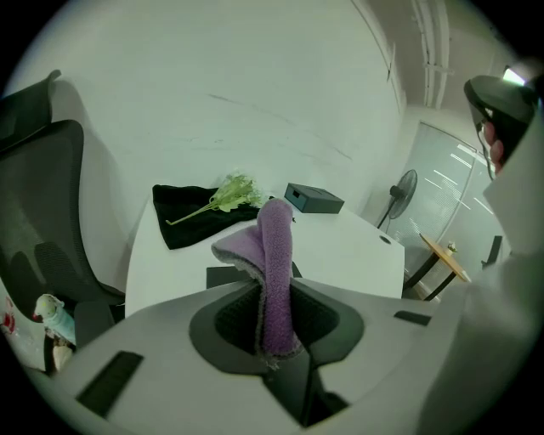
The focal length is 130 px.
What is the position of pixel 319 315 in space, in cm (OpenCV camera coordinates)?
(2.8, 5.8, 6.3)

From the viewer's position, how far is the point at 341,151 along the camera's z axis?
73.0 centimetres

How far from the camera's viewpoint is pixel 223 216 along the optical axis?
0.293 metres

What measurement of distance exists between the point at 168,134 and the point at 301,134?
0.501 meters

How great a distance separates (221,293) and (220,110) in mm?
448

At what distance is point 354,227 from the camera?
493 mm

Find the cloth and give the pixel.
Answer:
(274, 247)

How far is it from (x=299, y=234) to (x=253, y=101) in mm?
448

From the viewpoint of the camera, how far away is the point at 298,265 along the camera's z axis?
242mm

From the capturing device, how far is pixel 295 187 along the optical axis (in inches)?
20.28

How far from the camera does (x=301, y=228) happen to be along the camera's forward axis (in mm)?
370

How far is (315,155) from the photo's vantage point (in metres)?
0.623

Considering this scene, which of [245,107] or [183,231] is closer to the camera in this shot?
[183,231]

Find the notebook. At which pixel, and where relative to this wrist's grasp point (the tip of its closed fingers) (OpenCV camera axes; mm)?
(223,276), offset (-78, 32, 60)

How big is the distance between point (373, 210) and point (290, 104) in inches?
90.63

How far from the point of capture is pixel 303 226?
38.7 centimetres

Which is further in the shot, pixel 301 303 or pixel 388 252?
pixel 388 252

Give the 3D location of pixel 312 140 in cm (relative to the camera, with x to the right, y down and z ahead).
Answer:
(19.6, -37.9, 55.5)

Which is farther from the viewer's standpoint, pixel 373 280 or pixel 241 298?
pixel 373 280
